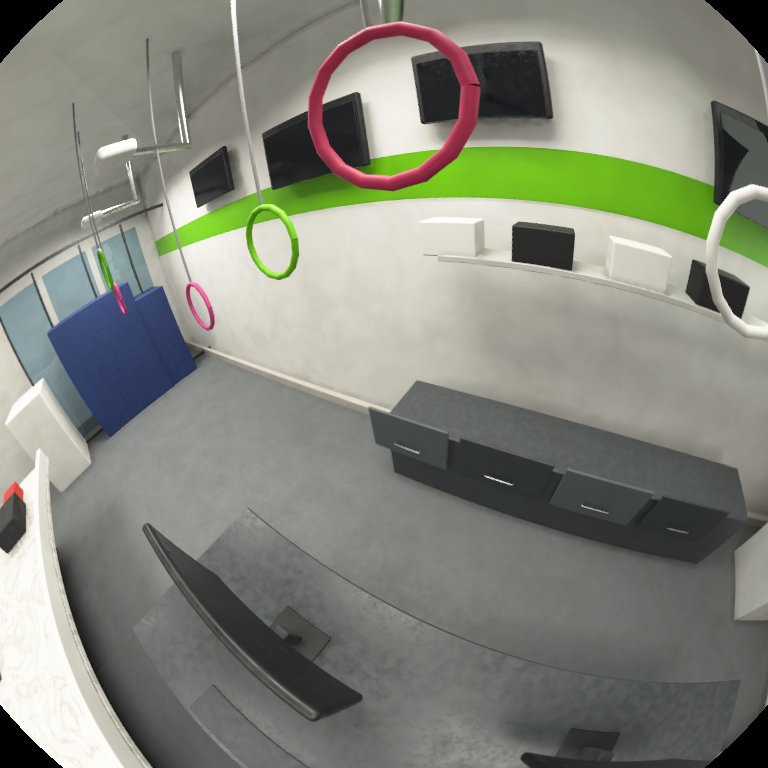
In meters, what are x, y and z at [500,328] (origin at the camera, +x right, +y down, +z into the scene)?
(0.743, -0.354, 1.806)

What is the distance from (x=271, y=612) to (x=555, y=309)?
6.751 ft

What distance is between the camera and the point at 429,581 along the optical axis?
1558 mm

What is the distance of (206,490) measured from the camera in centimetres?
227.7

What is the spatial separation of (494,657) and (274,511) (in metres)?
1.870

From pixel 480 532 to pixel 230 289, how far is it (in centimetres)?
365.6

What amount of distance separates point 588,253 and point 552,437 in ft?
3.518

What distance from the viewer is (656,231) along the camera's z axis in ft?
3.056

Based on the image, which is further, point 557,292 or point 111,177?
point 111,177

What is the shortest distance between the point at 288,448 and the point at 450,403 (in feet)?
5.061

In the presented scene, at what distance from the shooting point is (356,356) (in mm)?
2715

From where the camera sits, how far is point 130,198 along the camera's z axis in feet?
10.381

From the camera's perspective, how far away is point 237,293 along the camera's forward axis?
10.609ft

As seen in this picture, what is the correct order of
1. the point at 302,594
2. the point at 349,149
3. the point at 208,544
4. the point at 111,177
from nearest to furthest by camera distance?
the point at 302,594
the point at 349,149
the point at 208,544
the point at 111,177

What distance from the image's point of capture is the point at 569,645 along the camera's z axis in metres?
1.017

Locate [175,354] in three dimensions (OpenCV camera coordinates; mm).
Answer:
(-3142, -445, 3782)

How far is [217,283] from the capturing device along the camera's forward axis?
11.081 feet

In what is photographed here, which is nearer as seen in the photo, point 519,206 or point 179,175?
point 519,206

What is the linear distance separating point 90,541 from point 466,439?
3.667 metres

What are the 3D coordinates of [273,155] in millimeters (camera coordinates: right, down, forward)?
(-837, -1731, 1718)

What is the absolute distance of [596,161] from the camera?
0.921 meters

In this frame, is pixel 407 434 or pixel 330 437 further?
pixel 330 437

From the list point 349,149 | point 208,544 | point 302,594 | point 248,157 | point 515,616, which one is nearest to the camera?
point 302,594
